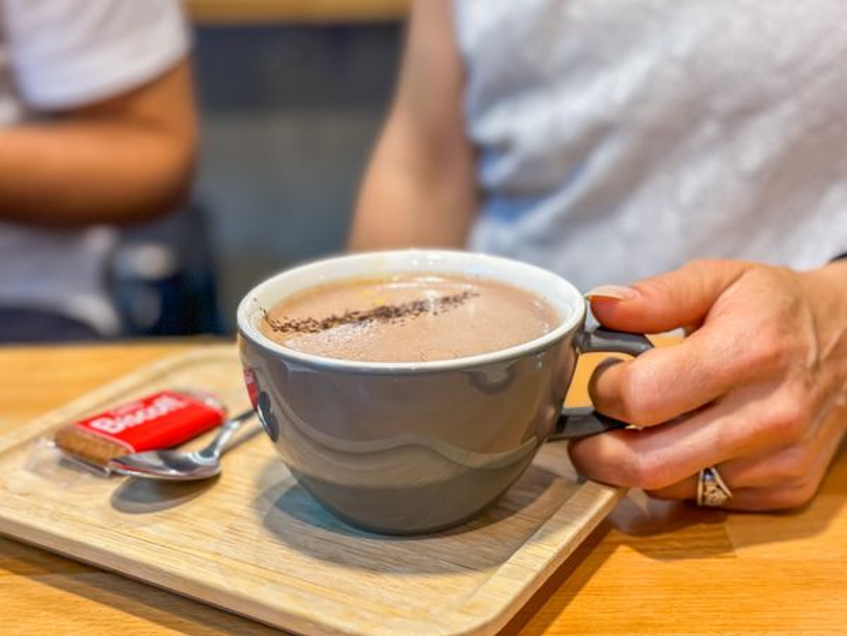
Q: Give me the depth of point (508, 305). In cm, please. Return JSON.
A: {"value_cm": 52.9}
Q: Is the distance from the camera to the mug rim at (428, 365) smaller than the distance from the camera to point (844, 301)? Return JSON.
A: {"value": true}
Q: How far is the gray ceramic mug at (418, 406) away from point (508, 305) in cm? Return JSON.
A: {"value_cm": 7.5}
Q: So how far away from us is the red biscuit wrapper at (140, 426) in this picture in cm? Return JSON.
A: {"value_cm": 56.6}
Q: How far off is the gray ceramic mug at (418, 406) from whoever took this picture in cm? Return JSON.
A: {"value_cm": 46.8}
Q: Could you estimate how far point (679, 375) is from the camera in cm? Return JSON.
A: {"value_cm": 50.7}
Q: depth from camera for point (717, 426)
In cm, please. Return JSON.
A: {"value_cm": 51.6}
